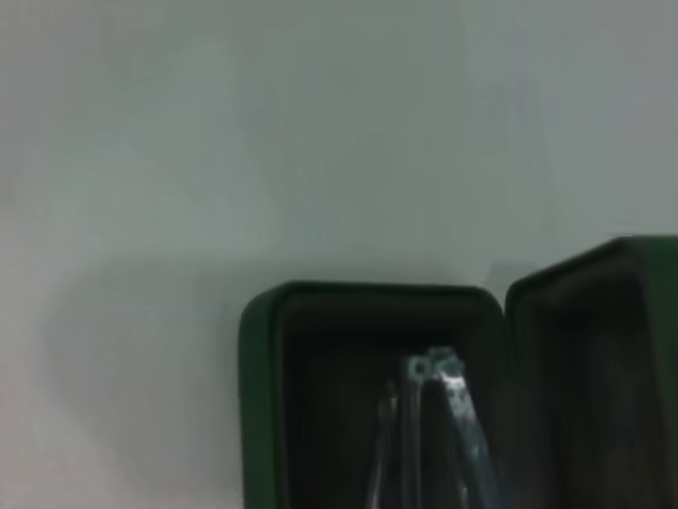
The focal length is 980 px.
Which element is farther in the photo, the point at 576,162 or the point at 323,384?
the point at 576,162

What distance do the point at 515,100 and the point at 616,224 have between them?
0.155 feet

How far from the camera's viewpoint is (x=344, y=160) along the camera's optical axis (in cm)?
24.7

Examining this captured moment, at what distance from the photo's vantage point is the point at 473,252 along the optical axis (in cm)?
26.0

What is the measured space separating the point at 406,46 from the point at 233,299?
8.8cm

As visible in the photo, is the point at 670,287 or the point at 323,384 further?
the point at 323,384

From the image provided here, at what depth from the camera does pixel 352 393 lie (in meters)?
0.219

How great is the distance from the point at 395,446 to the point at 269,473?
0.102 feet

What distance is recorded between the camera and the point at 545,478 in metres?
0.224

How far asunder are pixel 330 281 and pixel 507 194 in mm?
72

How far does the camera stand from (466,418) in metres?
0.231

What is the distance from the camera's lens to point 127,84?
0.731 feet

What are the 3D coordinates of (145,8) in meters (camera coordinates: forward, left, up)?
(0.229, 0.045, 0.057)

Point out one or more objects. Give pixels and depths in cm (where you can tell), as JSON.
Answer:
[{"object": "case", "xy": [264, 439], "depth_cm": 20.9}, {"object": "clear glasses", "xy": [442, 486]}]

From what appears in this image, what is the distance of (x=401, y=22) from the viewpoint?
265 mm

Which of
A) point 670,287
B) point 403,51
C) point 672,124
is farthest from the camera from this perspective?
point 672,124

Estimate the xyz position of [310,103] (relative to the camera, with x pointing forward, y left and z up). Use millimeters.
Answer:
(245, 7, 38)

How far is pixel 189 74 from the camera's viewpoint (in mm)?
231
